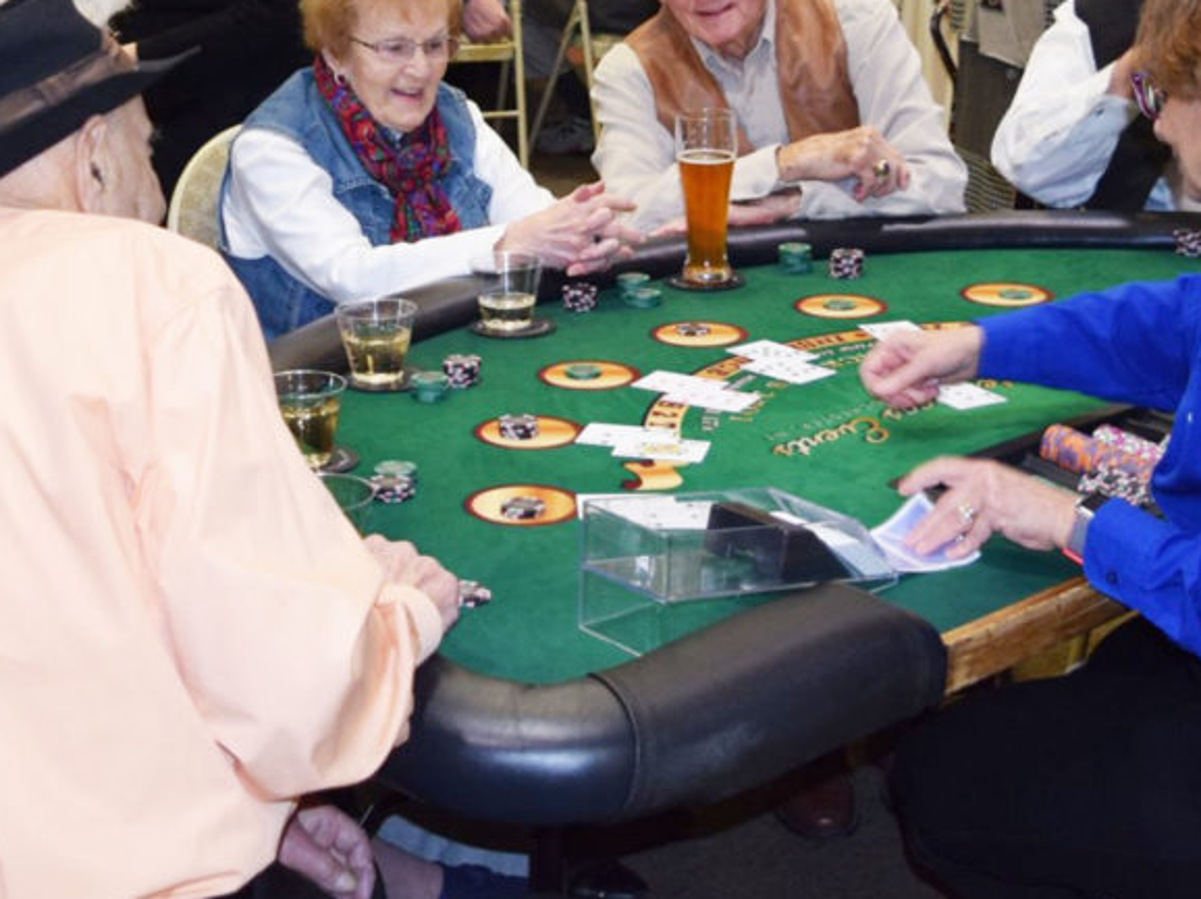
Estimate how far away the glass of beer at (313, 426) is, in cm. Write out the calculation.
Endpoints: (316, 369), (316, 470)
True size ≈ 9.9 cm
Size in pixels = 470 − 369 = 101 px
Focal length ≈ 2240 px
Distance from the camera = focal length × true size ÷ size in pixels = 2240 × 9.9 ÷ 101 = 219.6 cm
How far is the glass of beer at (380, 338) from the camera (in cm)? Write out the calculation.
Endpoints: (375, 299), (375, 391)
True size ≈ 10.1 cm
Size in pixels = 391 − 299 = 92 px
Distance from the camera = focal length × true size ÷ size in pixels = 2240 × 10.1 ÷ 92 = 245.9 cm
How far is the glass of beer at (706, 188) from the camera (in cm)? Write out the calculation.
Endpoints: (705, 107), (708, 290)
True size ≈ 24.0 cm
Size in pixels = √((708 − 705)² + (290 − 107)²) = 183 px
Distance from the camera = focal length × true size ÷ size in pixels = 2240 × 24.0 ÷ 183 = 293.8 cm
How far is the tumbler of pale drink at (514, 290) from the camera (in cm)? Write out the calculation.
Endpoints: (510, 252), (510, 338)
True size ≈ 10.4 cm
Size in pixels = 338 − 252 = 86 px
Distance from the camera = focal length × true size ÷ size in pixels = 2240 × 10.4 ÷ 86 = 270.9 cm
